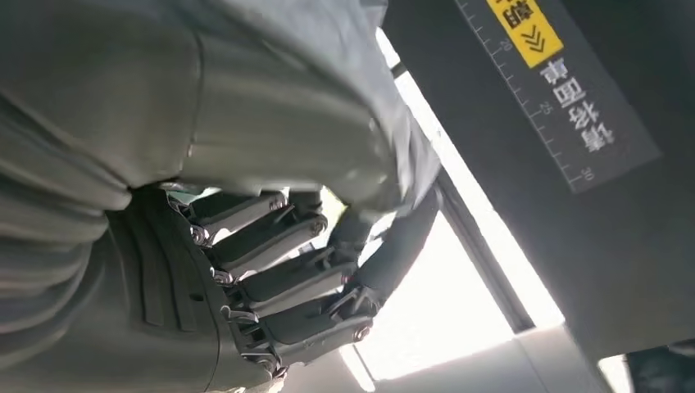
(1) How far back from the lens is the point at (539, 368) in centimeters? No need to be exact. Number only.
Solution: 174
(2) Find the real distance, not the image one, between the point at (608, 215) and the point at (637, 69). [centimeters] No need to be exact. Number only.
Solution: 8
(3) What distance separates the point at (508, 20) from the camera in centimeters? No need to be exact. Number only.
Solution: 21
